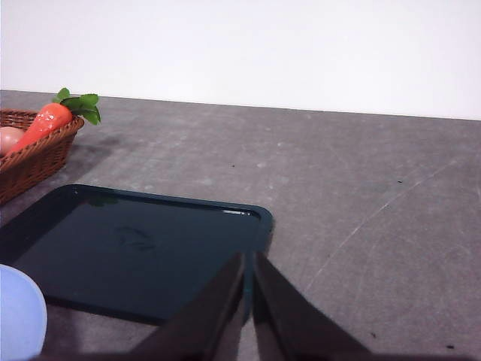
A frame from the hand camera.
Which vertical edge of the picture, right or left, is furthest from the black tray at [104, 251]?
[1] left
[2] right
2
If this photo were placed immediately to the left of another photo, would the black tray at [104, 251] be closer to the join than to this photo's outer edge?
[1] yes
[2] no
2
